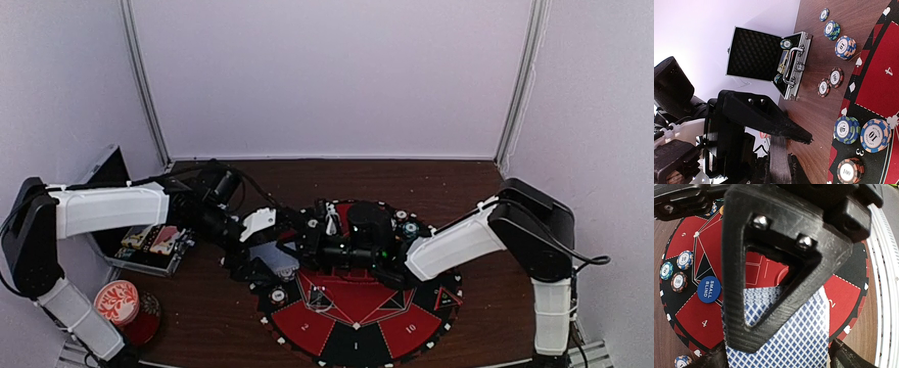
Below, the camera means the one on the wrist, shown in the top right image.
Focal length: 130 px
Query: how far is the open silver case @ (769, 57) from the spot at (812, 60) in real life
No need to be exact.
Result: About 257 millimeters apart.
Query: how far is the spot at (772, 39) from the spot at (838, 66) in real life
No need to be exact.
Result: About 365 millimeters apart.
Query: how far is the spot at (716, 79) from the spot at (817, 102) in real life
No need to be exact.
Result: About 445 millimeters apart.
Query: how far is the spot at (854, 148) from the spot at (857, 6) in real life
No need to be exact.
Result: About 247 millimeters apart.
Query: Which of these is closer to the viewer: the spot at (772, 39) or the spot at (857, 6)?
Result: Going with the spot at (857, 6).
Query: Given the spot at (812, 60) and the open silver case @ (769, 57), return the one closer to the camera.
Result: Going with the spot at (812, 60).
